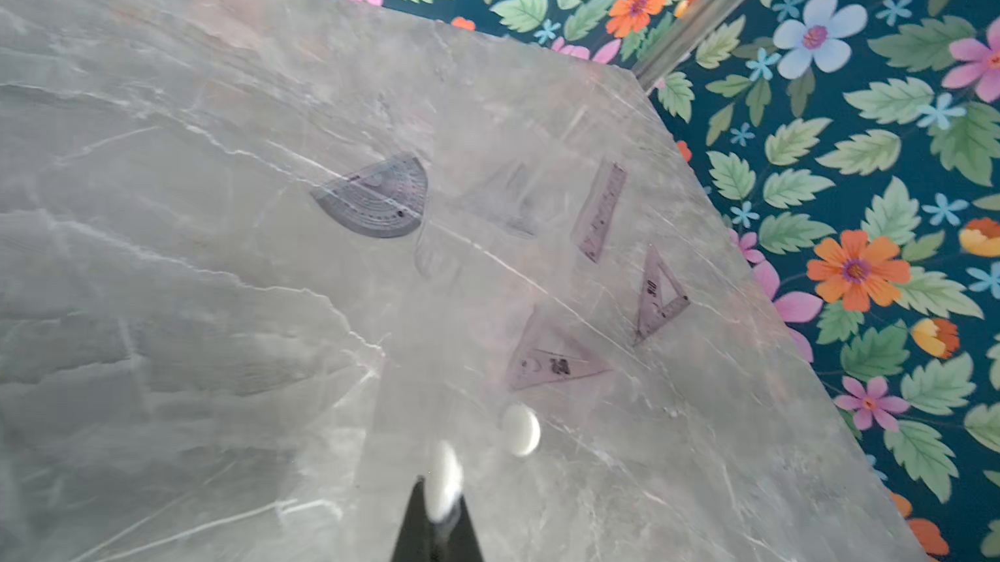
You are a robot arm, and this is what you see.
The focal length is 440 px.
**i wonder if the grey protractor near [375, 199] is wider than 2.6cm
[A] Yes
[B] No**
[A] Yes

